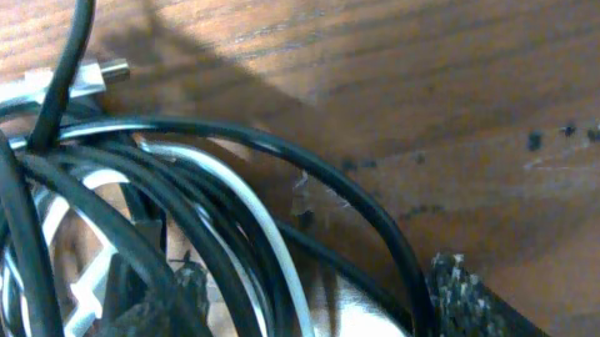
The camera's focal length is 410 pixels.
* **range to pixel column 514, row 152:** 3.6 in
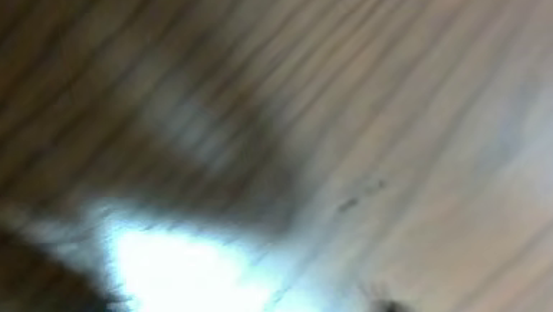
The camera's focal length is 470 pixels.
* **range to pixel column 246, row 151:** 3.7 in
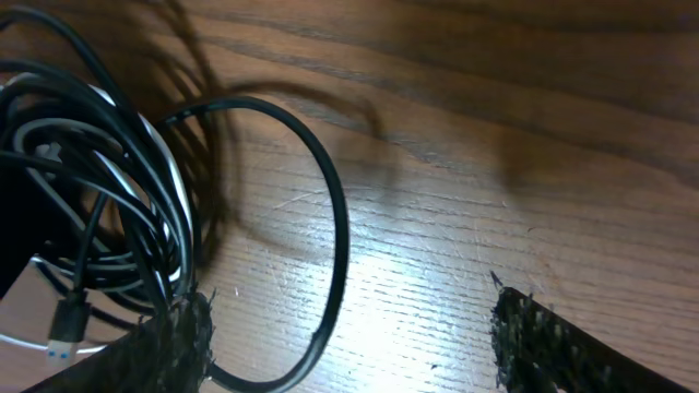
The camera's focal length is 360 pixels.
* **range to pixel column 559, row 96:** 4.6 in
